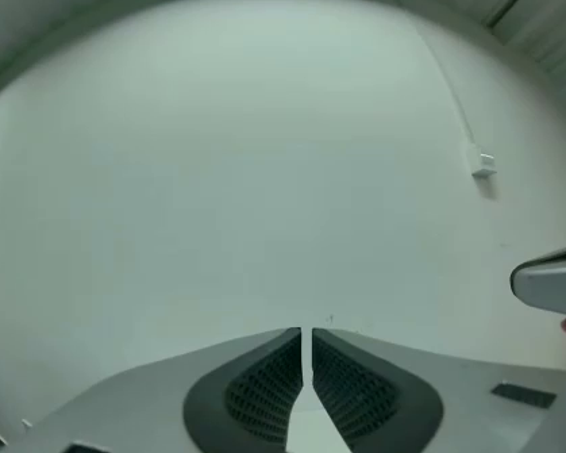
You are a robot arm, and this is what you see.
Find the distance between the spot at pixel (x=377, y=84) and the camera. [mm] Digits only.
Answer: 493
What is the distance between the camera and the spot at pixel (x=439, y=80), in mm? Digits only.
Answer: 511
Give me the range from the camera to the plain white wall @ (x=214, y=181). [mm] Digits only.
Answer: 442
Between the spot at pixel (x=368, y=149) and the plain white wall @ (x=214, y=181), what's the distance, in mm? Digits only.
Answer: 371
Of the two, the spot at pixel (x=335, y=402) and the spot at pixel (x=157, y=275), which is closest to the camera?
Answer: spot at pixel (x=335, y=402)
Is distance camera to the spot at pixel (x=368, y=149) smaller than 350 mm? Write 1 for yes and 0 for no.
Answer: 0
